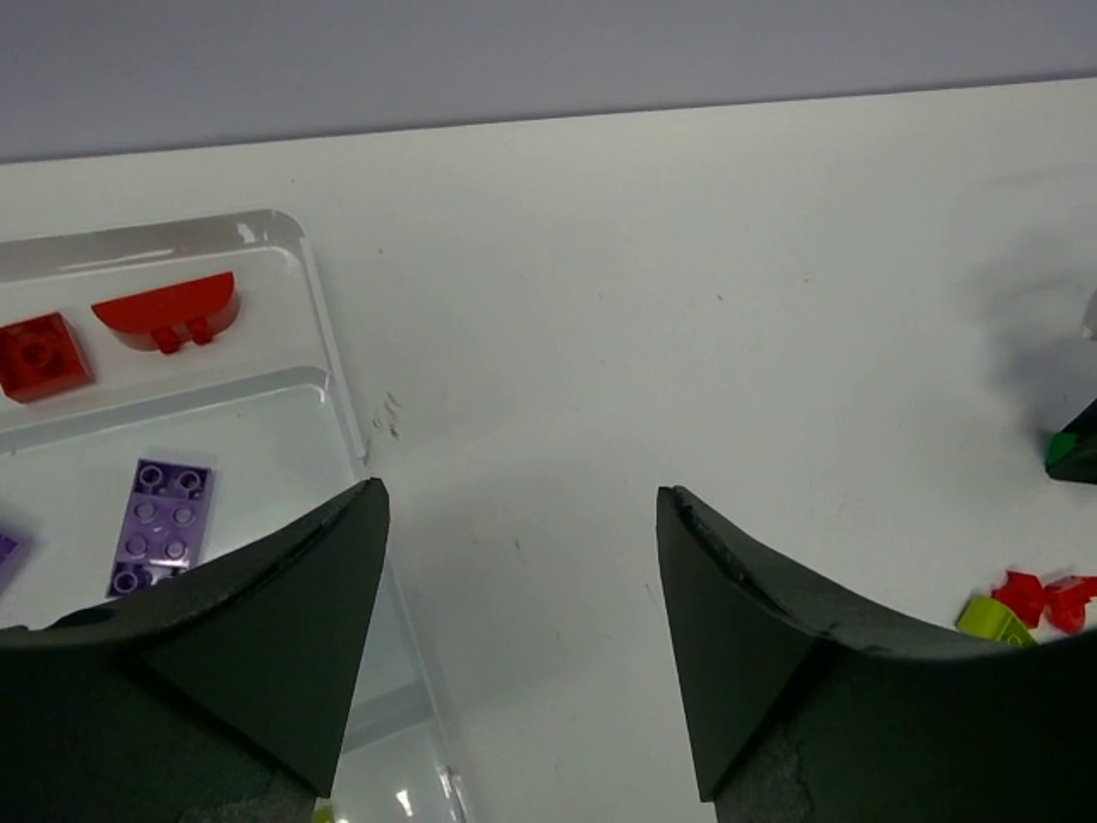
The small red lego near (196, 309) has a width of 0.03 m.
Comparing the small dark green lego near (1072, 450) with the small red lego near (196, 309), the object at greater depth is the small dark green lego.
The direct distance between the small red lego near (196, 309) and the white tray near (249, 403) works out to 0.05 m.
